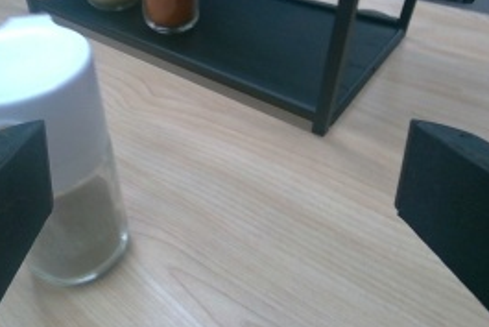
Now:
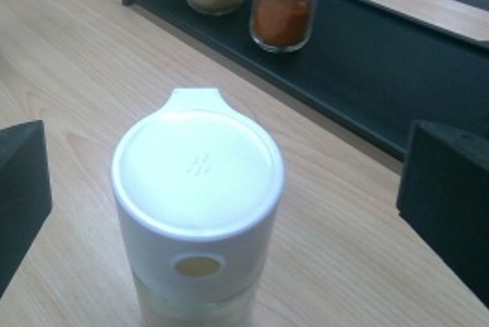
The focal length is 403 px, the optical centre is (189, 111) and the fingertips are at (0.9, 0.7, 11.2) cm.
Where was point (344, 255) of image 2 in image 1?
[223, 186]
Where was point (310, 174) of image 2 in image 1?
[196, 127]
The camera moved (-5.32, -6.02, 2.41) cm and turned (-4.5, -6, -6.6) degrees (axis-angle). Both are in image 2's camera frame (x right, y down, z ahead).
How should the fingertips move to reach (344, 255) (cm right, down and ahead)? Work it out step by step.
Same point in image 1: (223, 186)
Lens distortion: small
Without the rotation = (223, 186) rotated by (4.5, 6, 6.6) degrees = (258, 160)
Parallax in y = 160 − 255 = -95 px
Pixels from centre = 160 − 111 = 49 px
Depth = (focal length × move down − pixels from centre × move ahead) / parallax = (403 × (-6.02) − 49 × 2.41) / (-95) = (-2426.06 − 118.09) / (-95) = -2544.15 / (-95) = 26.8 cm
Right of the camera ≈ 10.4 cm
Down from the camera ≈ 9.7 cm
Offset = (right, down, depth) − fingertips = (10.4, 9.7, 26.8) − (0.9, 0.7, 11.2) = (9.5, 9.0, 15.6) cm
Between the fingers? no
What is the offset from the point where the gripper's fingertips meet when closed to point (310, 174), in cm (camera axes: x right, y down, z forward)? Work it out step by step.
Same point in image 1: (196, 127)
Lens distortion: small
Without the rotation = (196, 127) rotated by (4.5, 6, 6.6) degrees = (238, 99)
Parallax in y = 99 − 174 = -75 px
Pixels from centre = 99 − 111 = -12 px
Depth = (focal length × move down − pixels from centre × move ahead) / parallax = (403 × (-6.02) − (-12) × 2.41) / (-75) = (-2426.06 − (-28.92)) / (-75) = -2397.14 / (-75) = 32.0 cm
Right of the camera = (x − centre x) × depth / focal length = (310 − 189) × 32.0 / 403 = 9.6 cm
Down from the camera = (y − centre y) × depth / focal length = (174 − 111) × 32.0 / 403 = 5.0 cm
Offset = (right, down, depth) − fingertips = (9.6, 5.0, 32.0) − (0.9, 0.7, 11.2) = (8.7, 4.3, 20.8) cm
Between the fingers? no
